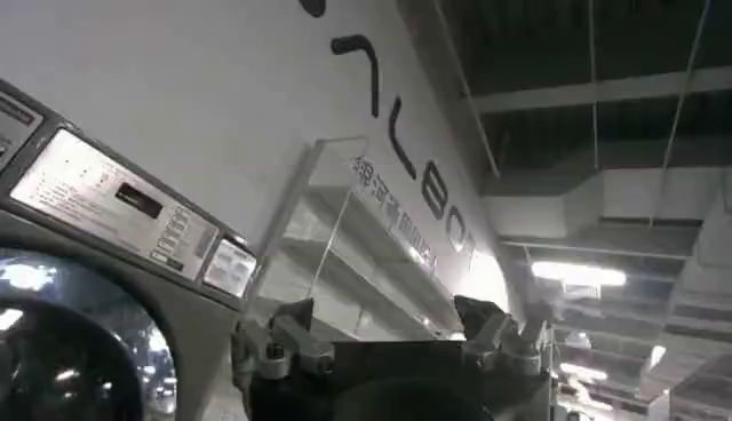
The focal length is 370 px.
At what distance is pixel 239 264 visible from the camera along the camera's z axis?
0.662m

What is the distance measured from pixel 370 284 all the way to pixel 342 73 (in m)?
0.994

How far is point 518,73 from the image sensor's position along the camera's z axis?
2.496m

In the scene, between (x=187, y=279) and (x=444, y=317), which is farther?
(x=444, y=317)

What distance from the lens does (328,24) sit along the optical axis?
5.525 ft

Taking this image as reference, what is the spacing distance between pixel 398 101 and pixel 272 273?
48.65 inches

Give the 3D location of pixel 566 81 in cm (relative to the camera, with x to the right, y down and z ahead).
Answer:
(120.7, -81.5, 225.0)

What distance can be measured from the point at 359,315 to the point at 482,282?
5.330 ft

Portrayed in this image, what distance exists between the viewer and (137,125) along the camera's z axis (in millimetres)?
1097

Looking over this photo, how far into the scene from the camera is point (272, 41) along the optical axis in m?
1.454

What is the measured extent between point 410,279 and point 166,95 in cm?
149.3

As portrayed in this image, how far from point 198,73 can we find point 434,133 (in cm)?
159.0

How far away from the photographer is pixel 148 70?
1.111 metres

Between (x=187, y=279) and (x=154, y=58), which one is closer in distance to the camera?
(x=187, y=279)

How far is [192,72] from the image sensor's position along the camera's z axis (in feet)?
3.988

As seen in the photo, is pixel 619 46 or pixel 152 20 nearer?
pixel 152 20

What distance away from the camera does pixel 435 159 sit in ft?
8.165

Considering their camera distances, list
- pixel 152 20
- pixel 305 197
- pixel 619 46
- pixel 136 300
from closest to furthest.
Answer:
pixel 136 300 < pixel 152 20 < pixel 305 197 < pixel 619 46

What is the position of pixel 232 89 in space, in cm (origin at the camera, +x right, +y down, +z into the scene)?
(-48.7, -45.2, 133.2)

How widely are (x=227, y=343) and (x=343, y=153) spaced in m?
1.144

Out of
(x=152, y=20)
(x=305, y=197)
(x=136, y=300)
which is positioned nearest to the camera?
(x=136, y=300)

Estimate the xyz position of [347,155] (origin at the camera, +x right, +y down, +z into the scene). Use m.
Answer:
(-0.096, -0.273, 1.683)

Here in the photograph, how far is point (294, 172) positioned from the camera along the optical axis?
1.571 meters
